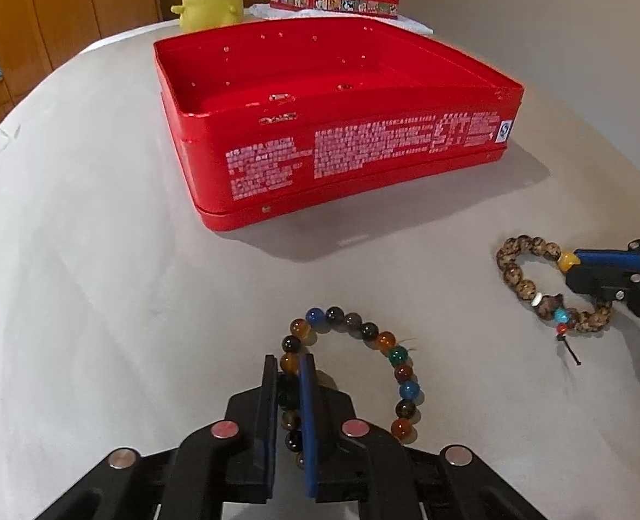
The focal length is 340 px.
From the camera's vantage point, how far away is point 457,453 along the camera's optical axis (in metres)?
0.066

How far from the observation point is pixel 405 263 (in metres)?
0.162

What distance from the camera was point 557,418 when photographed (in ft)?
0.361

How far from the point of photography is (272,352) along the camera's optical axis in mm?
128

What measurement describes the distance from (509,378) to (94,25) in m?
2.270

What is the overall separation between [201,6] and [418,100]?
549 mm

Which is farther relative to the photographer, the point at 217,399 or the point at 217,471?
the point at 217,399

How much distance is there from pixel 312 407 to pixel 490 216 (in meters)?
0.168

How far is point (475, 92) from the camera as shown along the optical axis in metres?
0.176

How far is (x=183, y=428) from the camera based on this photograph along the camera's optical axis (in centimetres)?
10.4

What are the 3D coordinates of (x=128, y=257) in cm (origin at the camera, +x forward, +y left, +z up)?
(15.5, 10.0, 0.2)

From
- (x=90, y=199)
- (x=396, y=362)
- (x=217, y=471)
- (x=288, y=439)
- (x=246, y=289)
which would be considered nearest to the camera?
(x=217, y=471)

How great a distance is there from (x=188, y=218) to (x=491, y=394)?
175 mm

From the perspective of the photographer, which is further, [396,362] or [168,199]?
[168,199]

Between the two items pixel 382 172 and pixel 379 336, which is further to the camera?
pixel 382 172

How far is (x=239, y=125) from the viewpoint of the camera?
0.130 meters

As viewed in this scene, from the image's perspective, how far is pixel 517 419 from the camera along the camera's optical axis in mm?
112

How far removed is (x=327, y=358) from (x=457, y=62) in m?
0.280

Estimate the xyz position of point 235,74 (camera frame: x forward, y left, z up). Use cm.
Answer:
(30.5, 8.4, 19.7)

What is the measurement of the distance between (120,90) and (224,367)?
1.271ft

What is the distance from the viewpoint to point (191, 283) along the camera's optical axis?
14.7cm

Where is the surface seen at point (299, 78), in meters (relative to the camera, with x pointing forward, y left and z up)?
(0.325, 0.019, 0.199)

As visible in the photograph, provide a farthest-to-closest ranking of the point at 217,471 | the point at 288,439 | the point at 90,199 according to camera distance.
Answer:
the point at 90,199, the point at 288,439, the point at 217,471
